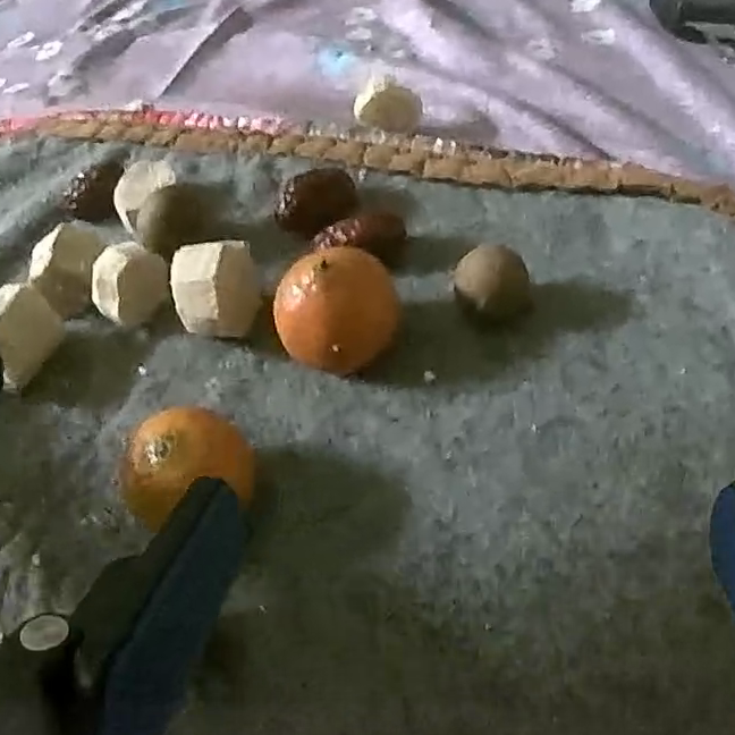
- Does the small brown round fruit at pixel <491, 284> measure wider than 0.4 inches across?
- Yes
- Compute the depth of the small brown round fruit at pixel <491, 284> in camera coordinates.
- About 19.4 centimeters
